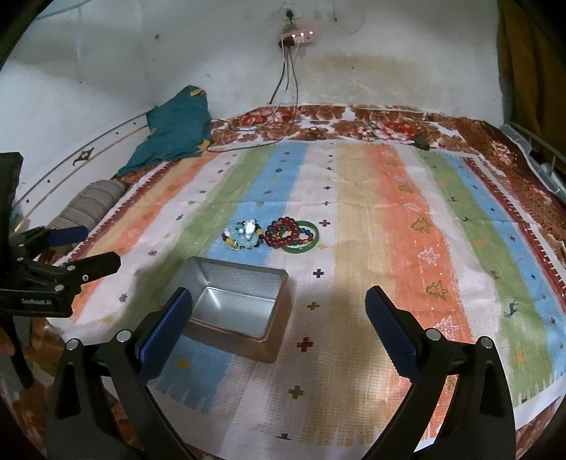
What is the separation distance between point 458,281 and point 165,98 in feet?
5.139

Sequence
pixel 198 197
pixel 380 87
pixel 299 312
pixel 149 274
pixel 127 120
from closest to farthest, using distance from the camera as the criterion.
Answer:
pixel 299 312, pixel 149 274, pixel 198 197, pixel 380 87, pixel 127 120

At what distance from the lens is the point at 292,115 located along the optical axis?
3.077 feet

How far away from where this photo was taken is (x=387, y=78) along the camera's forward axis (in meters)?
0.744

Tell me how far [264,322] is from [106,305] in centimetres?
30.3

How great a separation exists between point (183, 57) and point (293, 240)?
49.42 inches

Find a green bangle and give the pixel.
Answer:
[304, 249]

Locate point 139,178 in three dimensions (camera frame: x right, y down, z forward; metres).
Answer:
(-0.591, -0.218, 0.742)

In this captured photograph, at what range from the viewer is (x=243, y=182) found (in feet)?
1.860

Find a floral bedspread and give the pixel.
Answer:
[495, 149]

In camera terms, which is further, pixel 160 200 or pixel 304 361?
pixel 160 200

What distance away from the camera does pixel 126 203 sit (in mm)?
601

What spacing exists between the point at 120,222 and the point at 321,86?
100.2 centimetres

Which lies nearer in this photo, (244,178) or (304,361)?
(304,361)

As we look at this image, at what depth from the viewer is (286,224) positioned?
39.7 centimetres

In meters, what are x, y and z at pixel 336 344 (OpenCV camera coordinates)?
(0.062, 0.130, 0.219)

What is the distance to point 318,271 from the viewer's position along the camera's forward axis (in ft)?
1.029

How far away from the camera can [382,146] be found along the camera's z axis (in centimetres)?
65.3

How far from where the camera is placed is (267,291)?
27.5 cm
